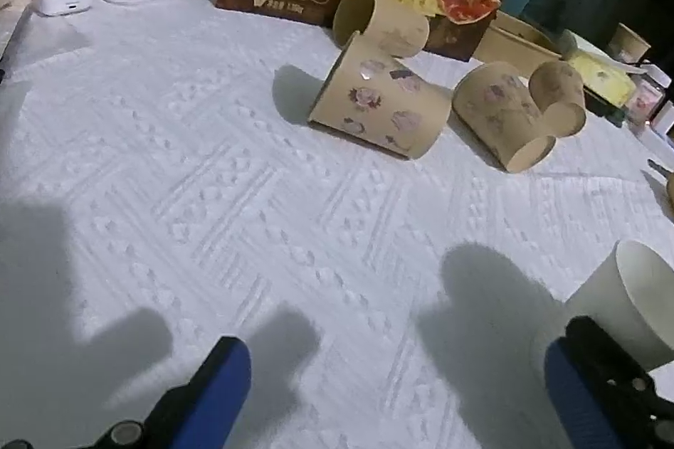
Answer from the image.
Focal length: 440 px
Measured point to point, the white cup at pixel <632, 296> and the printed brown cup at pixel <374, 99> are 19.5 cm apart.
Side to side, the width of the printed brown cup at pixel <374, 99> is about 5.8 cm.
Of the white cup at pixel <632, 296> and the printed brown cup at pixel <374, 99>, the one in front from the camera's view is the white cup.
